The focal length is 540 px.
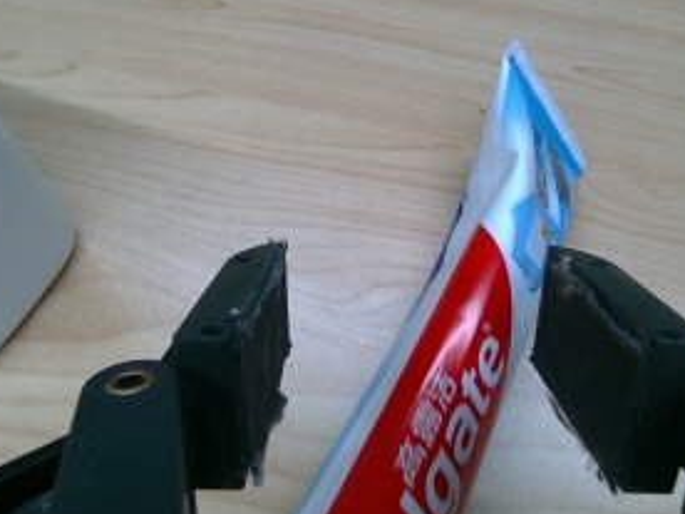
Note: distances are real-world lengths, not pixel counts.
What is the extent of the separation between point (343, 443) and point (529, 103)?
0.132 meters

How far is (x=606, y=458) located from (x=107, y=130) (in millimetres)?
221

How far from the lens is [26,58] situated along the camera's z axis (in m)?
0.257

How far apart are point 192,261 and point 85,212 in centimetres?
4.9

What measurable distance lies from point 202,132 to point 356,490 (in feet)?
0.536

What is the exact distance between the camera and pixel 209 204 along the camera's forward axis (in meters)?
0.207

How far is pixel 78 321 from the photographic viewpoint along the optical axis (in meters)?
0.183

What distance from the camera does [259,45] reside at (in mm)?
255

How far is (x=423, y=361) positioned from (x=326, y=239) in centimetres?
7.9

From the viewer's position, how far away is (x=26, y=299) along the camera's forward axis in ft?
0.580

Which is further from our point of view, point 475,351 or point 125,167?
point 125,167

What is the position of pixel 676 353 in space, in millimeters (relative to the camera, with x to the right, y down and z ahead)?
(43, 13, 67)

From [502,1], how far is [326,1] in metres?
0.088

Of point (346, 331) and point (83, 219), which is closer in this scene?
point (346, 331)

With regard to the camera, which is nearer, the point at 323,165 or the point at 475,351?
the point at 475,351

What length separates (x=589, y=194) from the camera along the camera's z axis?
0.200 m

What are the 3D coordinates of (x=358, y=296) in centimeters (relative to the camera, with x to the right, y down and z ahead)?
(0.6, 1.3, 18.2)

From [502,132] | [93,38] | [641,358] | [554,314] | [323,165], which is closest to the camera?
[641,358]

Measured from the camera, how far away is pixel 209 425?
7.6cm

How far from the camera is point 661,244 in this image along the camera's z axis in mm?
187

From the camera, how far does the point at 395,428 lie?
11.9cm

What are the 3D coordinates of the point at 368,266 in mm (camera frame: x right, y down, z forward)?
(9, 4, 189)

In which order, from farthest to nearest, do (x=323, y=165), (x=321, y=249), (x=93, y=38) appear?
1. (x=93, y=38)
2. (x=323, y=165)
3. (x=321, y=249)
